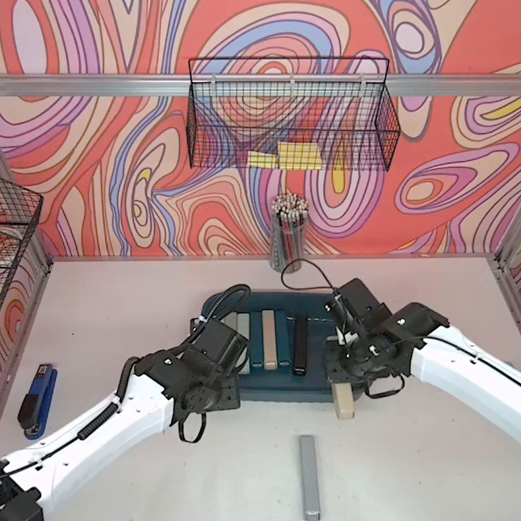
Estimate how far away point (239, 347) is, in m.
0.664
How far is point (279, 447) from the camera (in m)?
0.918
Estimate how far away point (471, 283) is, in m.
1.185
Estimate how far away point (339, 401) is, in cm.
80.9
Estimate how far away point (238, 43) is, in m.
0.884
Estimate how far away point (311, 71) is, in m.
0.924
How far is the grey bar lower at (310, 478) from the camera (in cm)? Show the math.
Edges: (308, 435), (311, 520)
True span ≈ 14.1 cm
Span in pixels = sqrt((311 - 308)^2 + (520 - 435)^2) = 85 px
Focal length ≈ 480 px
Depth = focal length * true span / span in pixels = 480 * 14.1 / 85 = 79.6 cm
